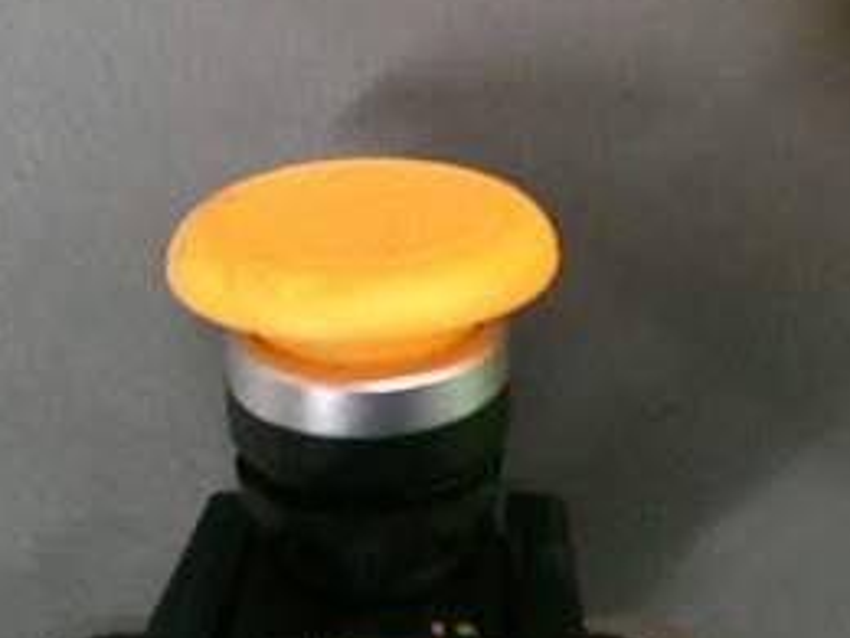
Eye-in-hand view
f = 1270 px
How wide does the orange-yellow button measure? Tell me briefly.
Looks like 38 millimetres.

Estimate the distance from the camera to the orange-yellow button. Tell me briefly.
Close to 122 millimetres.

